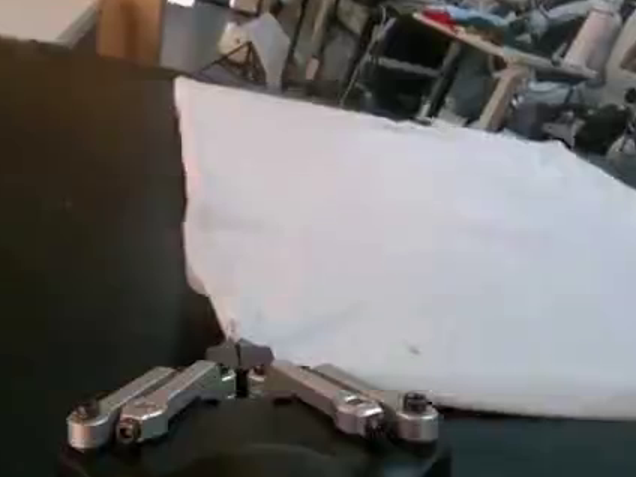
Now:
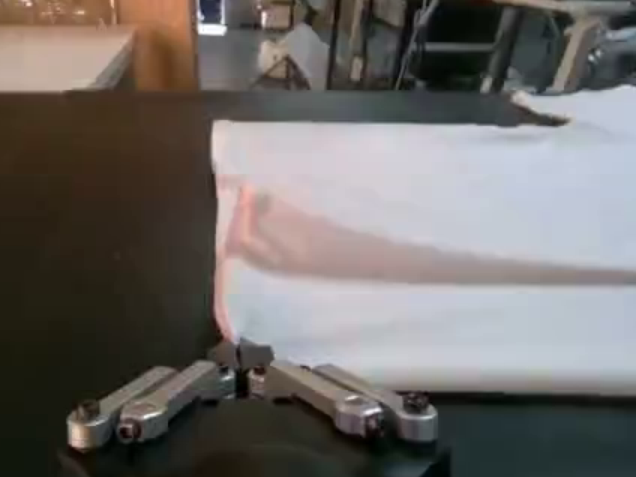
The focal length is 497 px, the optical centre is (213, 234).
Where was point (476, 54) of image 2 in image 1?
[422, 77]
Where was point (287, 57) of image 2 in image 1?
[249, 43]
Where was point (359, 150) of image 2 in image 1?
[294, 149]
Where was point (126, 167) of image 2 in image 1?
[82, 126]
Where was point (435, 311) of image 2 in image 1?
[327, 292]
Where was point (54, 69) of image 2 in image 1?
[18, 13]
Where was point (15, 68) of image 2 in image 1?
out of view
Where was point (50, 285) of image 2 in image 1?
[1, 223]
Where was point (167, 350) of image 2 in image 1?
[102, 293]
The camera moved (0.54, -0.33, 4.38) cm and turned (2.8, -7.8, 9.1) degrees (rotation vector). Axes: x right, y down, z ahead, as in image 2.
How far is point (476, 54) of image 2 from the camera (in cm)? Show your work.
In image 1: (422, 77)
Lens distortion: small
Corrected for the turn = (422, 77) rotated by (-2.8, 7.8, -9.1) degrees = (475, 56)
Disparity in y = 56 - 54 = 2 px, too small to triangulate
Depth ≈ 375.2 cm
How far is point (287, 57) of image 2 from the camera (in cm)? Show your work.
In image 1: (249, 43)
Lens distortion: small
Corrected for the turn = (249, 43) rotated by (-2.8, 7.8, -9.1) degrees = (288, 59)
Disparity in y = 59 - 57 = 2 px, too small to triangulate
Depth ≈ 363.8 cm
